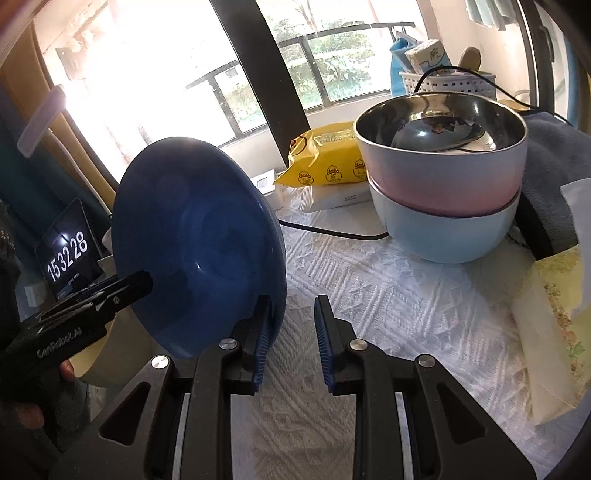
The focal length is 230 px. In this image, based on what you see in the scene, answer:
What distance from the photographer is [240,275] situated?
0.609 ft

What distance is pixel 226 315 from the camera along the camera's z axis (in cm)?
17.7

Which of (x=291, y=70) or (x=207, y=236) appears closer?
(x=207, y=236)

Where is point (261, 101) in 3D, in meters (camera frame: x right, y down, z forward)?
(-0.052, -0.235, 0.330)

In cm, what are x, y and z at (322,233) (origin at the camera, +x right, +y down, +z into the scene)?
(3.0, -0.8, 22.4)

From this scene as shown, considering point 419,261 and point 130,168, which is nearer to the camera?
point 130,168

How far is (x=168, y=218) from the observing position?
173mm

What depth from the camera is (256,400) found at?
0.422 ft

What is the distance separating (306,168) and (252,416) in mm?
221

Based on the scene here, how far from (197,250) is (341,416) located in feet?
0.570

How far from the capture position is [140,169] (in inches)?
5.21

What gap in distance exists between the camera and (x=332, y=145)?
0.705 feet

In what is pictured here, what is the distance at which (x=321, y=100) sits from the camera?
155.6cm

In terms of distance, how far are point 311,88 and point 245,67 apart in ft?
4.995

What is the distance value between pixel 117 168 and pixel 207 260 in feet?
6.771

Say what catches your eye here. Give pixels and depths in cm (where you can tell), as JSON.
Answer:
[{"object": "plate", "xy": [192, 240], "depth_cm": 18.8}, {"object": "light blue bowl", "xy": [452, 237], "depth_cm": 10.4}, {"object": "clock screen", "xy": [68, 254]}]

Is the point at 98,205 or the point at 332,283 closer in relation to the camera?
the point at 332,283

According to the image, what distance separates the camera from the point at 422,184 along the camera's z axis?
0.093m
